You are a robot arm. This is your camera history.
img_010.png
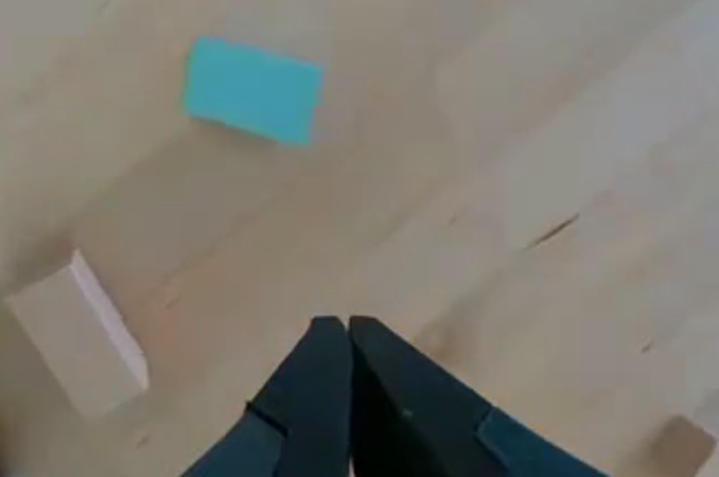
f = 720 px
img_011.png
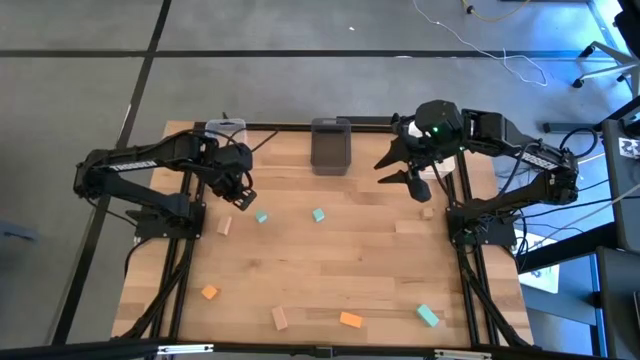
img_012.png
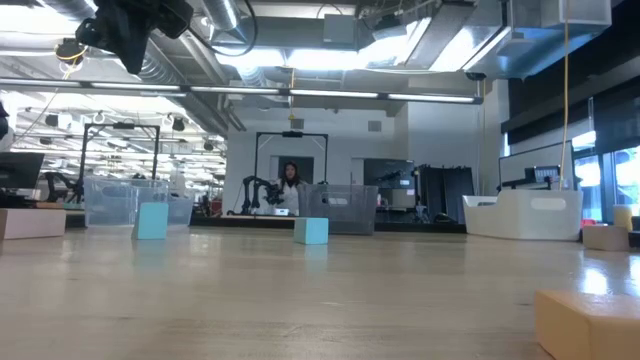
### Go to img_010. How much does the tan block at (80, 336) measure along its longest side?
I'd guess 2.4 inches.

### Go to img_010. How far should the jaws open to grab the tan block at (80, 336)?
About 1.4 inches.

